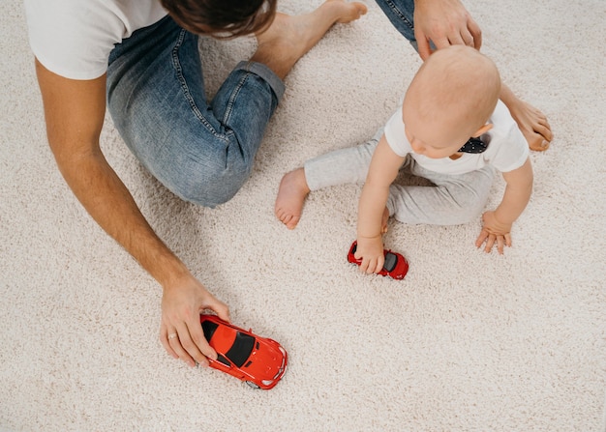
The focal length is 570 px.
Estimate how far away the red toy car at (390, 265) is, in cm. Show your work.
Opposite edges: (348, 250), (408, 270)
True size ≈ 12.6 cm
Apparent size = √((408 − 348)² + (270 − 250)²) = 63 px
Depth = focal length × true size ÷ apparent size = 570 × 12.6 ÷ 63 = 114.0 cm
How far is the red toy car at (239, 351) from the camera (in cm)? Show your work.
Opposite edges: (201, 325), (287, 362)
True size ≈ 16.8 cm
Apparent size = √((287 − 201)² + (362 − 325)²) = 94 px
Depth = focal length × true size ÷ apparent size = 570 × 16.8 ÷ 94 = 101.9 cm
